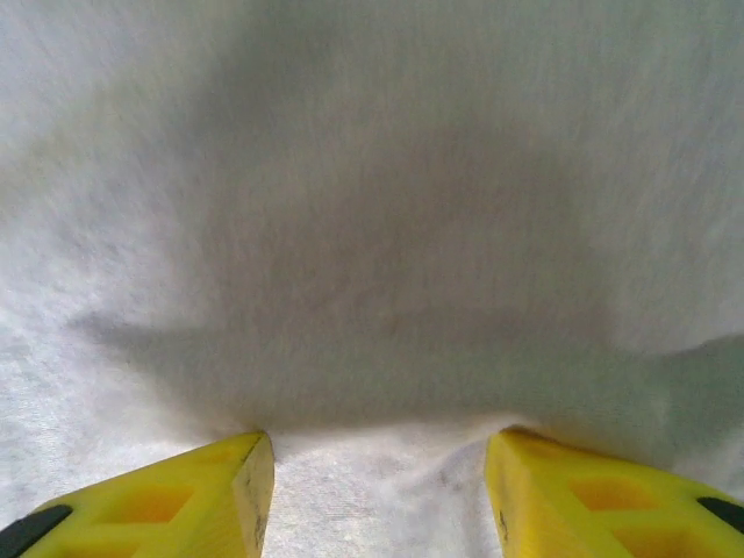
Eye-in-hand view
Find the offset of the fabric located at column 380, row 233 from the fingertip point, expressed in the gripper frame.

Left 0.000 meters, up 0.045 meters, forward 0.008 meters

